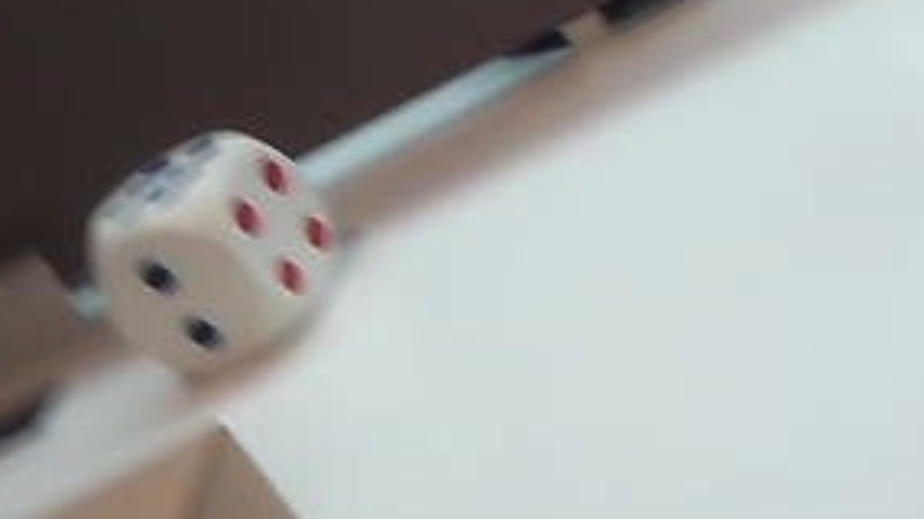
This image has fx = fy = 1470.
The large die is approximately 11.0 centimetres in width.
The large die sits 63.6 centimetres from the camera.
